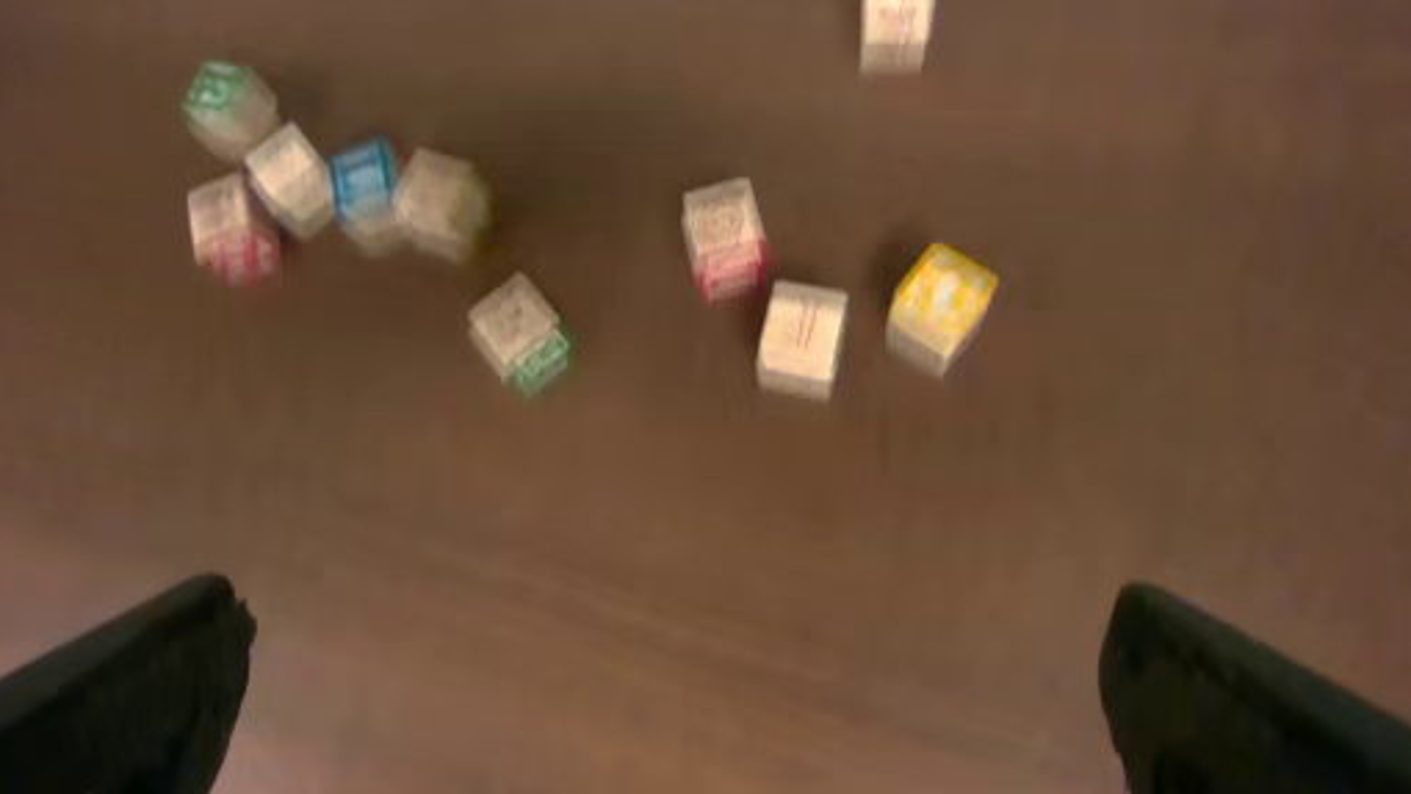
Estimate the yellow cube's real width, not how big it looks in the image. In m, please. 0.035 m
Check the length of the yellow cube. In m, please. 0.051 m
